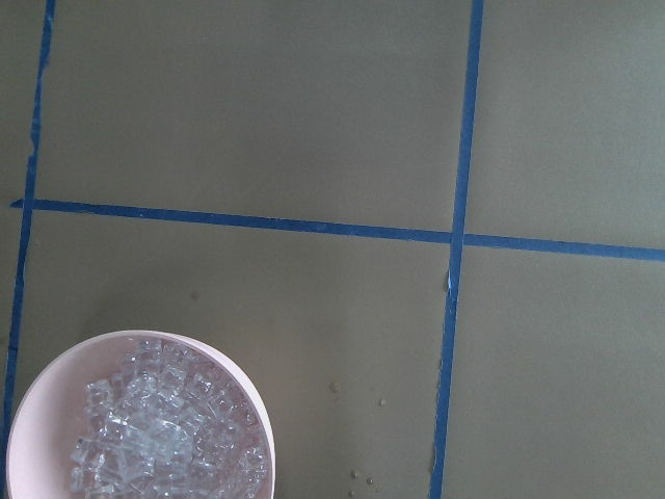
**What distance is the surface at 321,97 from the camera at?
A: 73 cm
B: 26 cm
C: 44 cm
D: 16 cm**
C

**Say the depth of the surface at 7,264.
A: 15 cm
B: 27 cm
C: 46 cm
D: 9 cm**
C

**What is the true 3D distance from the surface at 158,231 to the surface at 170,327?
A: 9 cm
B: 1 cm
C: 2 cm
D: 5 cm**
A

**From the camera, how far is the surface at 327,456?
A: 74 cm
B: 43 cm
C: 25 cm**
B

